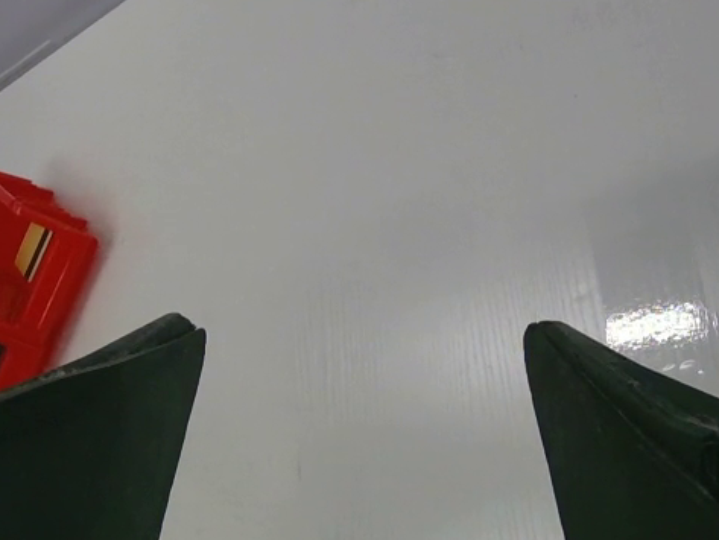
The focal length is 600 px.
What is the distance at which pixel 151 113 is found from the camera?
0.590 metres

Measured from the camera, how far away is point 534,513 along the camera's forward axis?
31.9 centimetres

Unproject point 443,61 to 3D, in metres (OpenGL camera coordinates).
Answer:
(0.058, 0.142, -0.399)

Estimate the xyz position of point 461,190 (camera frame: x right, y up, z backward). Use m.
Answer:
(0.066, 0.050, -0.375)

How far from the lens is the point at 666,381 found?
0.096 m

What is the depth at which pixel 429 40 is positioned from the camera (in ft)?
1.345

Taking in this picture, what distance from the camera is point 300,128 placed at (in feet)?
1.525

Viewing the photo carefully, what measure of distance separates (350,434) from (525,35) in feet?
0.917

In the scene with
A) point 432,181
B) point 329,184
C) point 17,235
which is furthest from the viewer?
point 17,235

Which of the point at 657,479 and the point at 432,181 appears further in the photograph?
the point at 432,181

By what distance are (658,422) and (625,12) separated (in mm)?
326

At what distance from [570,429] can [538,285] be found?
233mm

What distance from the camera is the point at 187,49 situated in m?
0.574

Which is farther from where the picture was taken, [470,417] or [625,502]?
[470,417]

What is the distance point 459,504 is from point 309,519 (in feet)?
0.369

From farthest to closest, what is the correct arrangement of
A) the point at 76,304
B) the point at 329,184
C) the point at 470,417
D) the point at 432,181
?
the point at 76,304 → the point at 329,184 → the point at 432,181 → the point at 470,417

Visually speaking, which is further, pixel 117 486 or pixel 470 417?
pixel 470 417

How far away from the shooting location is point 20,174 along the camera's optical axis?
2.391ft

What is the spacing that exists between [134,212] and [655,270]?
46.0 cm

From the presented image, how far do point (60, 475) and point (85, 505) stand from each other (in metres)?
0.011

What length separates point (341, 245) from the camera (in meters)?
0.421

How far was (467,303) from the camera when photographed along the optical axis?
1.181 feet

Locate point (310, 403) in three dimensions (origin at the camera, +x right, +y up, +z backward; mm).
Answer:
(-32, -93, -416)
